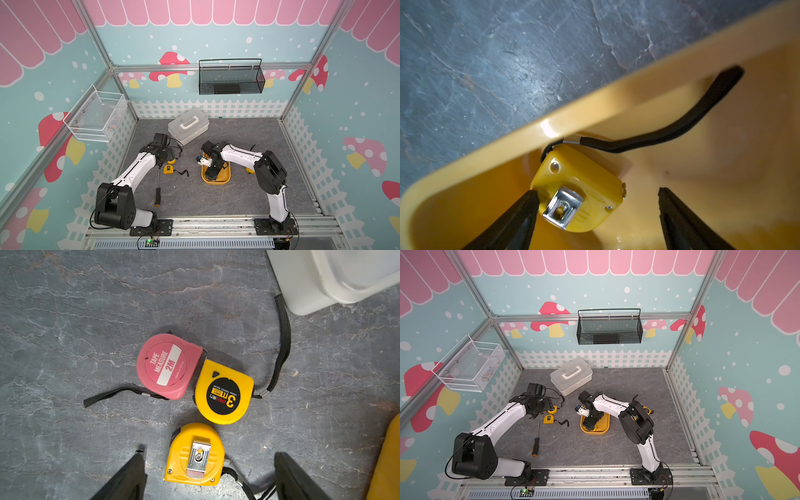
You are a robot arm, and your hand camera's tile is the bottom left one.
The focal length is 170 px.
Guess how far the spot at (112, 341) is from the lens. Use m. 0.188 meters
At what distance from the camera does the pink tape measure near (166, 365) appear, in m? 0.172 meters
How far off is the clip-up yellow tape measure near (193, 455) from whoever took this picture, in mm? 171 millimeters
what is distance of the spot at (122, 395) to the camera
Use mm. 190 millimeters
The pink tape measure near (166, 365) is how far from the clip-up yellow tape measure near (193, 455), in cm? 8.8 centimeters
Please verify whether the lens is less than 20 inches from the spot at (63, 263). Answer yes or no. yes
